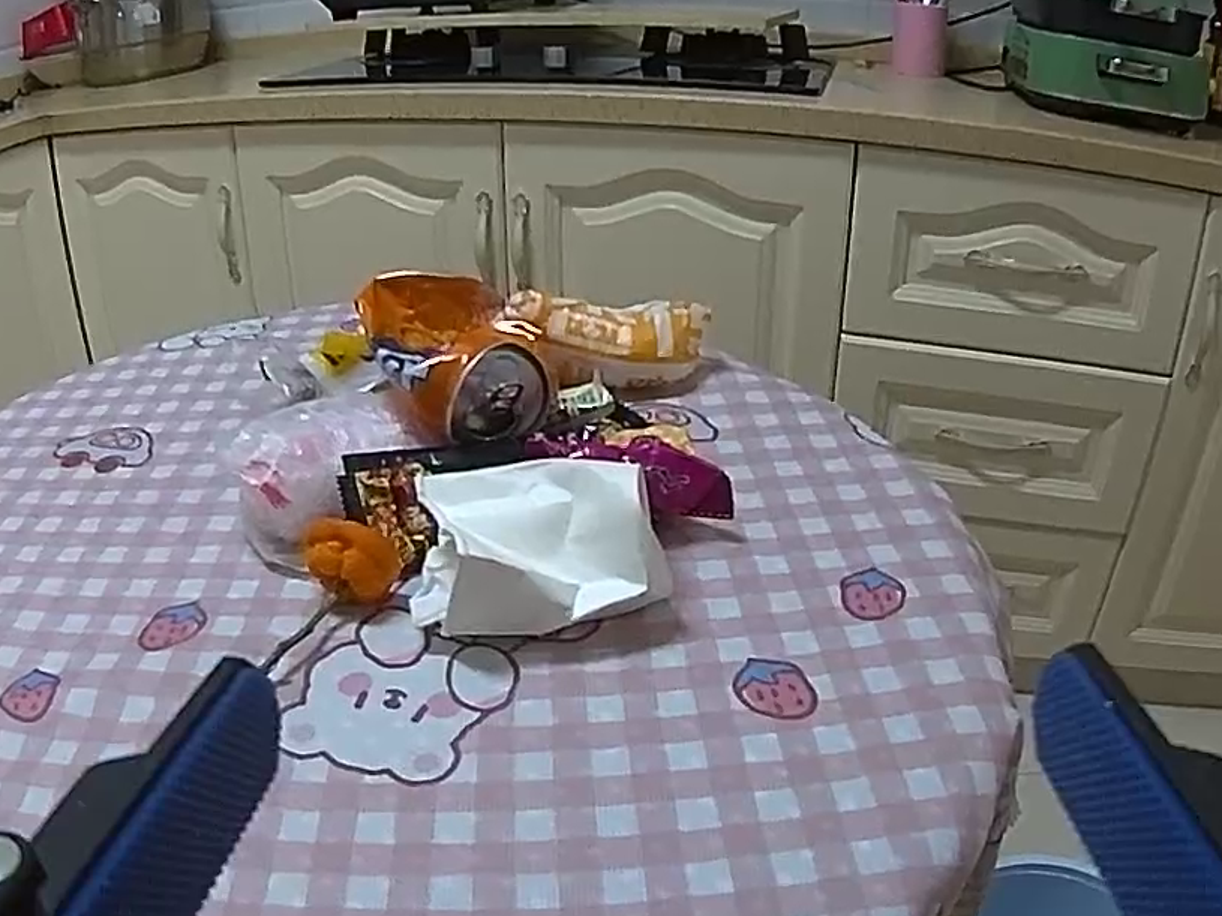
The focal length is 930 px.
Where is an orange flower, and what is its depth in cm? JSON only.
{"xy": [348, 558], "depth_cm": 32.6}
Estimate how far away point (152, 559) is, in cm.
35.8
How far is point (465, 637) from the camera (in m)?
0.325
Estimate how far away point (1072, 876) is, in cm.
68.4
